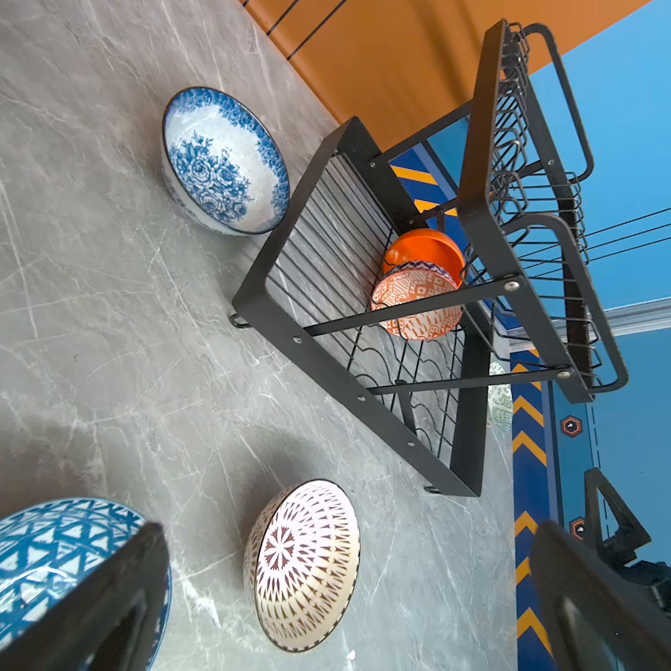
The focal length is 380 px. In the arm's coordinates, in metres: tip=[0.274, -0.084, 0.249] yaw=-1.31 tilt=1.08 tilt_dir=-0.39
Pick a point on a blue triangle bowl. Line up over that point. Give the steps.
Blue triangle bowl: at (3, 568)
Spot straight below the gripper: (98, 501)
Gap right in the image ≈ -0.028 m
Gap up in the image ≈ -0.031 m
Image right, in the arm's axes = (cos(yaw), sin(yaw)) = (cos(-1.31), sin(-1.31)) = (0.258, -0.966)
Image up, in the arm's axes = (-sin(yaw), cos(yaw)) = (0.966, 0.258)
Move = gap right × image right + gap up × image up = -0.028 × (0.258, -0.966) + (-0.031) × (0.966, 0.258) = (-0.037, 0.019) m
Target = tip + move = (0.274, -0.084) + (-0.037, 0.019) = (0.237, -0.065) m
Length of the move = √((-0.037)² + 0.019²) = 0.042 m
Lined up already (within 0.02 m)? 0.042 ≥ 0.02, so no
